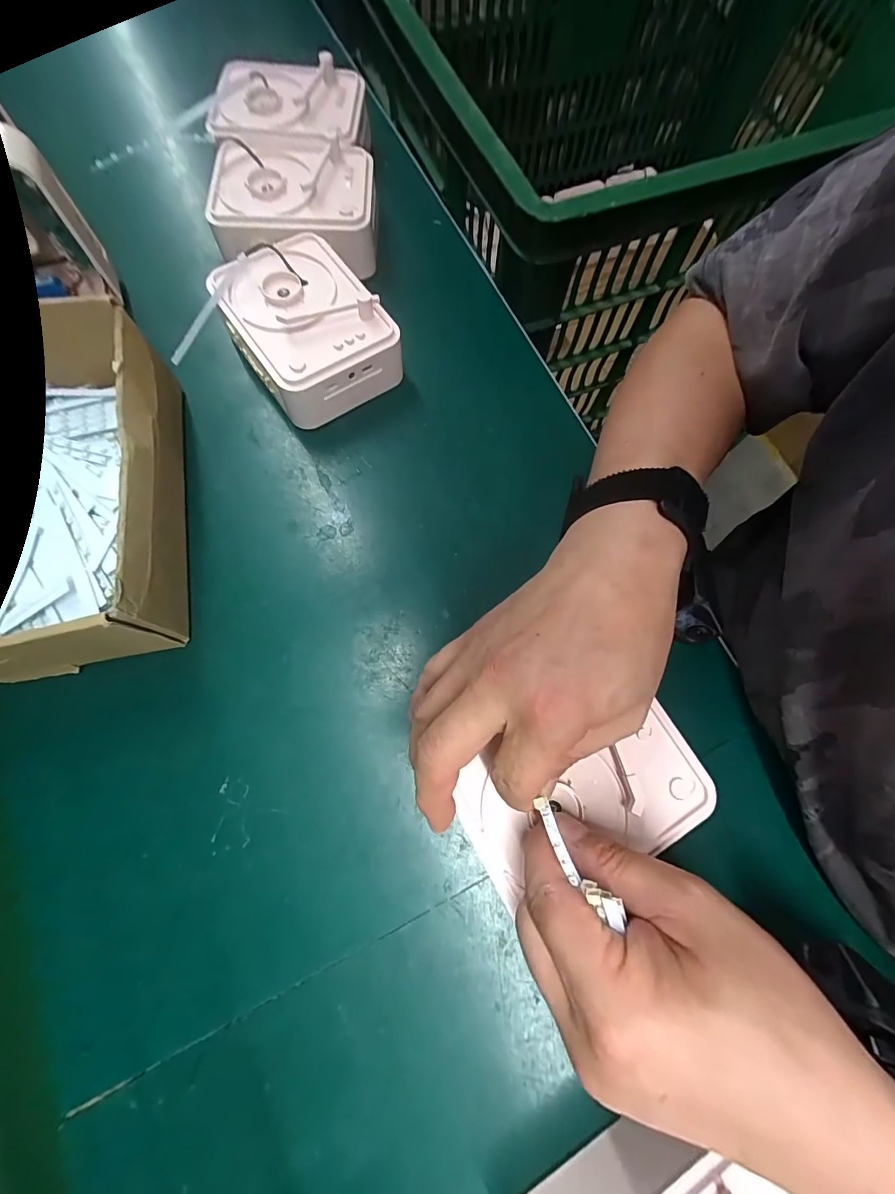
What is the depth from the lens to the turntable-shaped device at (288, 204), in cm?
35.8
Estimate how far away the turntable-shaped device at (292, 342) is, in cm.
31.7
